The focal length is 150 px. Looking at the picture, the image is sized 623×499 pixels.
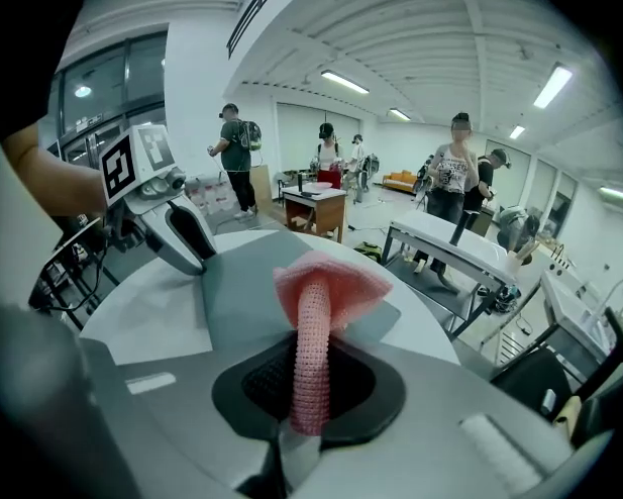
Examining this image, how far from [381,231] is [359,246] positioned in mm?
1366

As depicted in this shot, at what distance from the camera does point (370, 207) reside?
3.635 m

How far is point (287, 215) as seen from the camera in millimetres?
1940

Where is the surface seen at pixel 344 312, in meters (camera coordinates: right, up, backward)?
(0.023, -0.044, -0.099)

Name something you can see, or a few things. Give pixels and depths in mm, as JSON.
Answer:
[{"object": "pink textured cloth", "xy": [330, 283], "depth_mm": 96}]

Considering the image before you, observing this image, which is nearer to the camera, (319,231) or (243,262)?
(243,262)

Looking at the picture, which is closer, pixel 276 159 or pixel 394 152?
pixel 276 159

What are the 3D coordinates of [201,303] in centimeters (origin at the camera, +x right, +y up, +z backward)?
(-14.0, -6.8, -16.2)

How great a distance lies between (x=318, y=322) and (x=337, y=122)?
616.1 centimetres

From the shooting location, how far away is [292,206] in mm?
1857

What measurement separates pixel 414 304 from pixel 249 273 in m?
0.203

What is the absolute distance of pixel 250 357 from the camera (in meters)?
0.061

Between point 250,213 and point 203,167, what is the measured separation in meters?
1.522

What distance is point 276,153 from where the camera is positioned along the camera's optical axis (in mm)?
3511

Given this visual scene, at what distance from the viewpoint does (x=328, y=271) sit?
0.308ft

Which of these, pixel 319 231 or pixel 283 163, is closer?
pixel 319 231

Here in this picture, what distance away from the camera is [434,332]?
0.385ft

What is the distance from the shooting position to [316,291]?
0.304 feet
